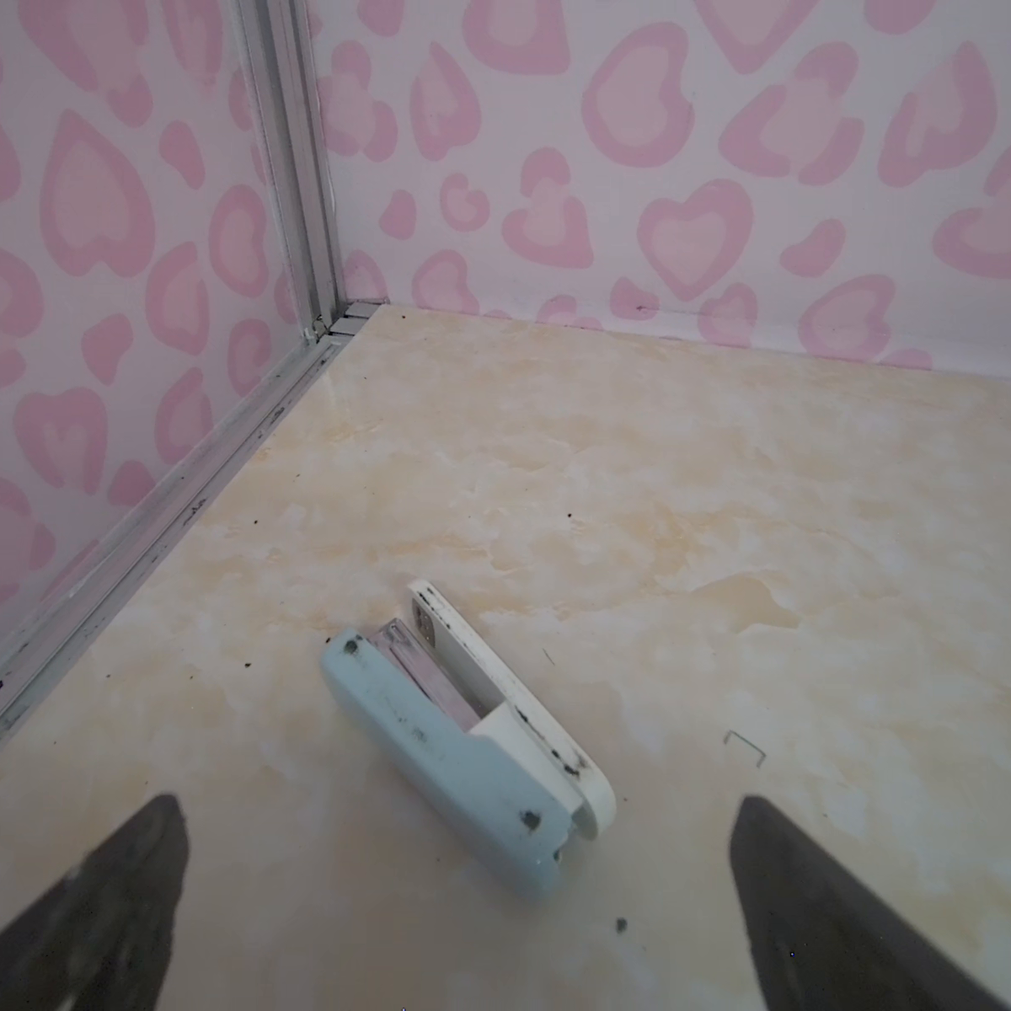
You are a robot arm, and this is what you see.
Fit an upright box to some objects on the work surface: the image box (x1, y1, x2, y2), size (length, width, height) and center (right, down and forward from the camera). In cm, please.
1. light blue stapler: [322, 580, 616, 898]; [9.6, 4.7, 3.0]; [-1.6, 7.5, 19.0] cm

